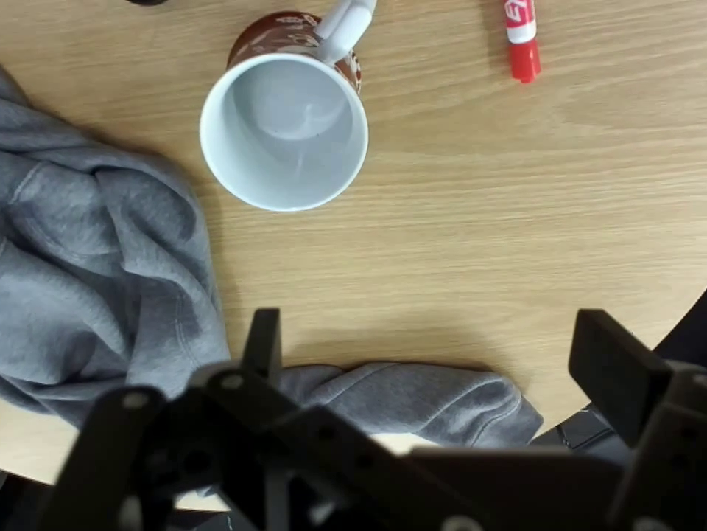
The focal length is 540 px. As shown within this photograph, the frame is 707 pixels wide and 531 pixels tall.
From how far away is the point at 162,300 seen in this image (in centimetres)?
42.0

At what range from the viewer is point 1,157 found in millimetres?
325

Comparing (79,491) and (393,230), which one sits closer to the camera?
(79,491)

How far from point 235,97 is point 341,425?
0.30 meters

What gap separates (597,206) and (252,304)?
299 millimetres

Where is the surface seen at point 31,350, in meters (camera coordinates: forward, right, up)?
(0.421, -0.260, -0.069)

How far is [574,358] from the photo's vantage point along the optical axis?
0.541 feet

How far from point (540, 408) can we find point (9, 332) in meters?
0.51

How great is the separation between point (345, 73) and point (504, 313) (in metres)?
0.29

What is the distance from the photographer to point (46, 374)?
0.44 m

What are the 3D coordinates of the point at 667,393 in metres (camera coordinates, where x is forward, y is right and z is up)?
(0.116, 0.065, -0.026)

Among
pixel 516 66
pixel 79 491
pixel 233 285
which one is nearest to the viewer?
pixel 79 491

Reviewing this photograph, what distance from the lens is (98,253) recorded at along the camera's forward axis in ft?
1.21

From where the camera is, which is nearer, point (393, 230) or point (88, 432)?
point (88, 432)

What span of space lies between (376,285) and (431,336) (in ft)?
0.28

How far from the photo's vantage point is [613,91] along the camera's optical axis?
1.243 feet

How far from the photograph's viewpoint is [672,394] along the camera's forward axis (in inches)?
4.47

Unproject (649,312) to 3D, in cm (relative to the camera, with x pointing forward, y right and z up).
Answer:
(50.9, 26.9, -4.3)

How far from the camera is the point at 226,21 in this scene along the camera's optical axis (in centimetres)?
33.9

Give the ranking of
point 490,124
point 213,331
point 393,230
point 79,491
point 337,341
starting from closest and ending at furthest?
point 79,491 → point 490,124 → point 213,331 → point 393,230 → point 337,341

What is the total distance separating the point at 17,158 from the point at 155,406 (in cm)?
29.9

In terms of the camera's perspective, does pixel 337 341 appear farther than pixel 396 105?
Yes

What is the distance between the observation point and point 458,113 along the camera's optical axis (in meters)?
0.38
